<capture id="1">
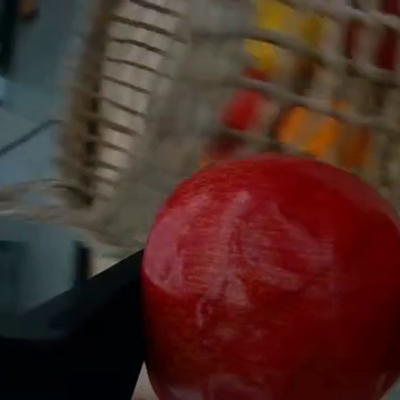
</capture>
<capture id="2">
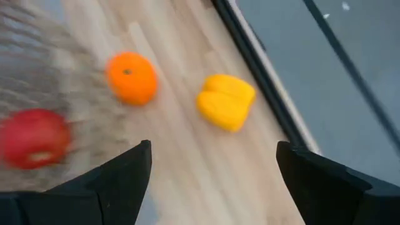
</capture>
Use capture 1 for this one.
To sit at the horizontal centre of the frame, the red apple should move left.
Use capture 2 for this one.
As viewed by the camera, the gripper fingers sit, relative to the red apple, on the right.
